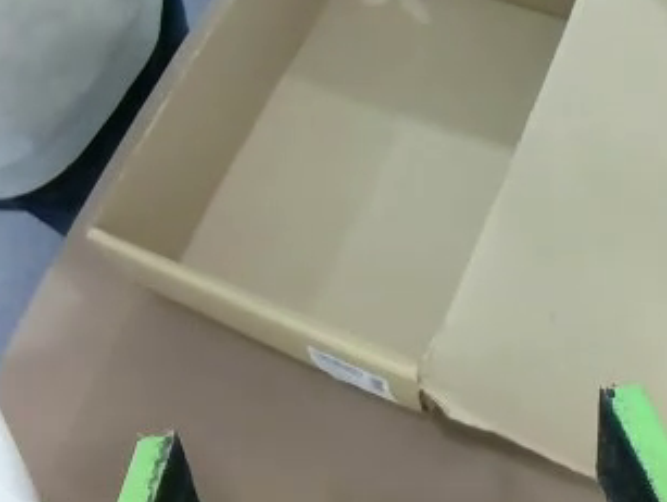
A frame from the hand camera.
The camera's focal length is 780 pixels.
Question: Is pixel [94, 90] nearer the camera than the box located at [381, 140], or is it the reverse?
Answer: The nearer one is the box located at [381, 140].

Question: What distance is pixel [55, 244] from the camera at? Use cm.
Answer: I'd estimate 160.2 centimetres.

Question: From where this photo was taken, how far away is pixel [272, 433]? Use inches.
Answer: Depth: 20.0 inches.

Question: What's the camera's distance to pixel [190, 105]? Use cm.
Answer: Depth: 50.1 centimetres.

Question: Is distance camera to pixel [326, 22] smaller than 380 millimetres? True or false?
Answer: false

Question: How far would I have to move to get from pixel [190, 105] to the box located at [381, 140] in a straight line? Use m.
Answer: Around 0.148 metres, point to point.

